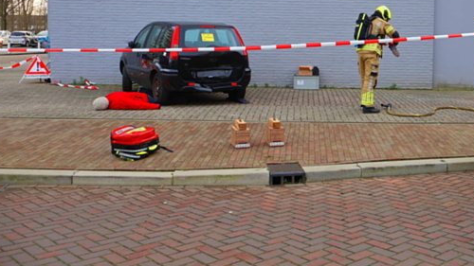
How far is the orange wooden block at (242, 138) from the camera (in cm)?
705.5
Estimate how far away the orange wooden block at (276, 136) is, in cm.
722.7
